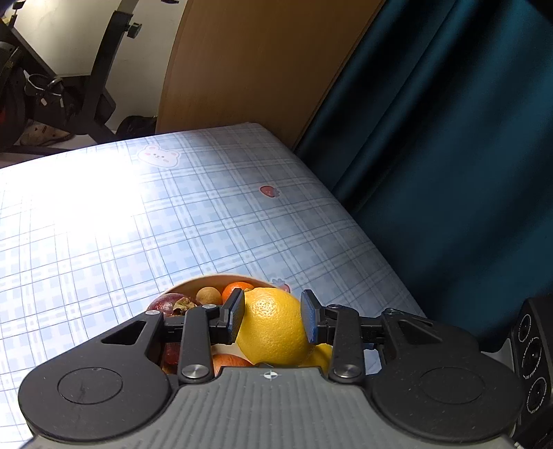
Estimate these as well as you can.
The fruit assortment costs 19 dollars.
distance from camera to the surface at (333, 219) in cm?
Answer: 39.6
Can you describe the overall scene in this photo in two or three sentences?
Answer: A black two-fingered gripper is positioned around a large yellow fruit among other fruit in a round dish. The dish is on a table with a pale blue and white checked cover. A dark teal curtain hangs to the right, and a brown panel and some black equipment are visible in the background.
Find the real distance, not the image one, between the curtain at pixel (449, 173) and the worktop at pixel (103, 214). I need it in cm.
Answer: 48.0
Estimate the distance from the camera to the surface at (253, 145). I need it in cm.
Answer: 44.1
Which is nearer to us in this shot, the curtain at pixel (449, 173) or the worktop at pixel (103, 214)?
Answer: worktop
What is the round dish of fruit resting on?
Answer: The dish of fruit is on a table with a checked cover.
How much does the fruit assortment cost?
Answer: 19 dollars
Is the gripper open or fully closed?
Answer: Open, fingers apart
